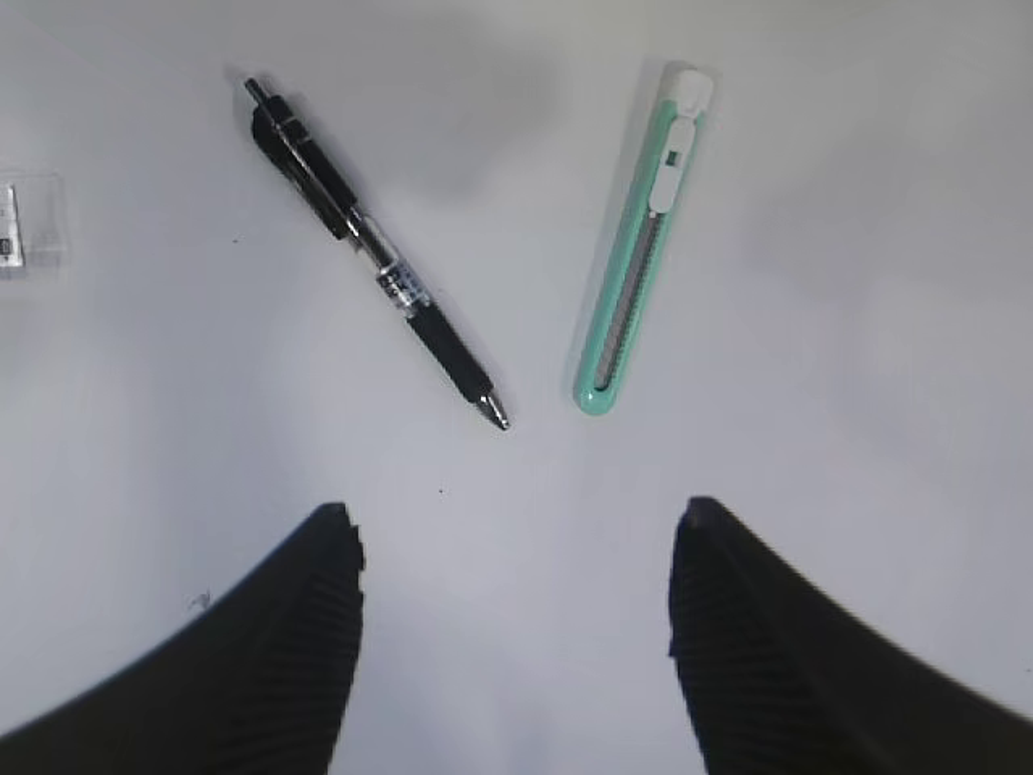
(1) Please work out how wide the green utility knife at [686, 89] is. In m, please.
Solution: Maybe 0.017 metres.
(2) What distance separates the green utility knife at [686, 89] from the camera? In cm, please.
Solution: Roughly 27.9 centimetres.
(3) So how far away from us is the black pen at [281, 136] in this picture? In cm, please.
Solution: Maybe 26.1 centimetres.
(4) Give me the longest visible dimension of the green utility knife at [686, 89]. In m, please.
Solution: About 0.127 metres.
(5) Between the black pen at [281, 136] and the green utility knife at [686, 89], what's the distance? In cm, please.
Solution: Estimated: 14.0 centimetres.
